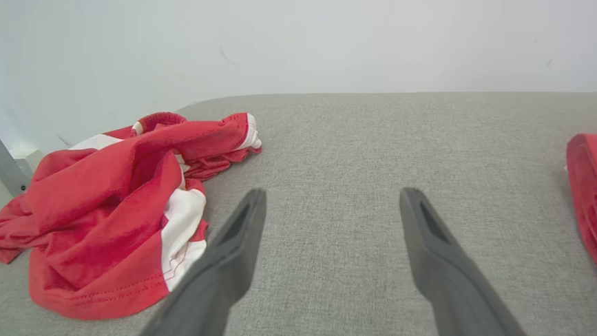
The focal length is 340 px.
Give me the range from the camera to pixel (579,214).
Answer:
It's 20 cm away.
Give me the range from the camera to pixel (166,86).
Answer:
It's 70 cm away.
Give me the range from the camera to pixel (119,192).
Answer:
It's 25 cm away.
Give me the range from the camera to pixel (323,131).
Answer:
It's 36 cm away.
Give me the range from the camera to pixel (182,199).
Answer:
It's 24 cm away.
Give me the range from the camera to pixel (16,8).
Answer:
It's 68 cm away.
